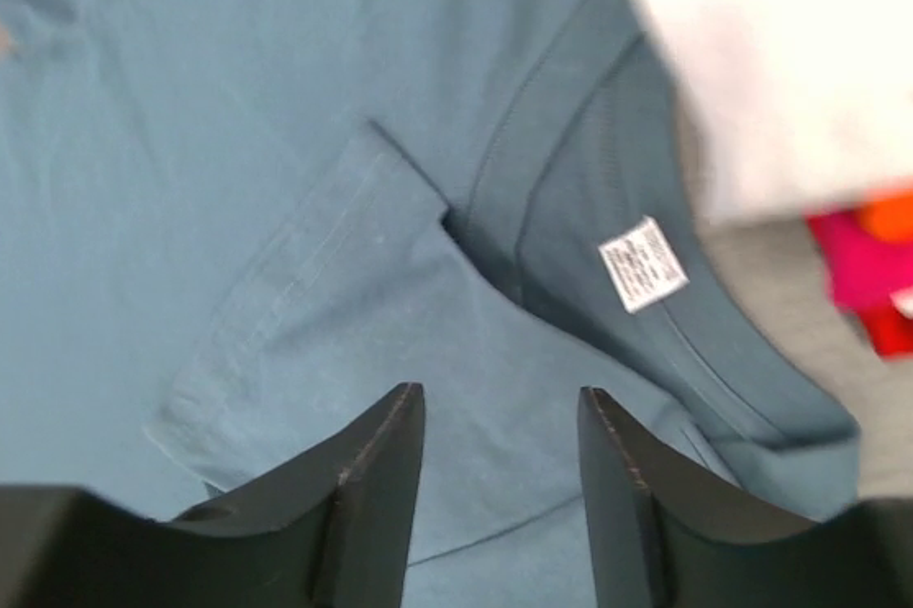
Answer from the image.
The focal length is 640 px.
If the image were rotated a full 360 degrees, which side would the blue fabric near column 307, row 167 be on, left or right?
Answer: left
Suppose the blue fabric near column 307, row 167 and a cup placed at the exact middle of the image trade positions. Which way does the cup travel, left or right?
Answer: left
